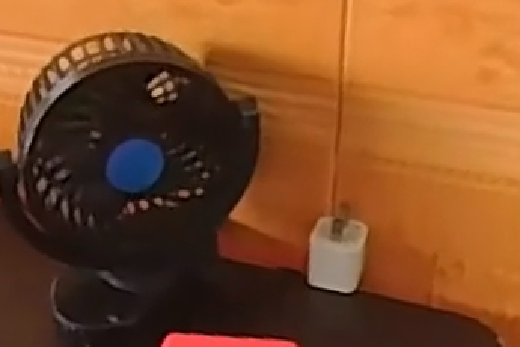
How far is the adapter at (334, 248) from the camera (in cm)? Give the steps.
Opposite edges: (342, 203), (332, 292)
True span ≈ 4.7 cm
Apparent span = √((342 − 332)² + (292 − 203)²) = 90 px
Focal length ≈ 1050 px
Distance from the camera = focal length × true span ÷ apparent span = 1050 × 4.7 ÷ 90 = 54.8 cm
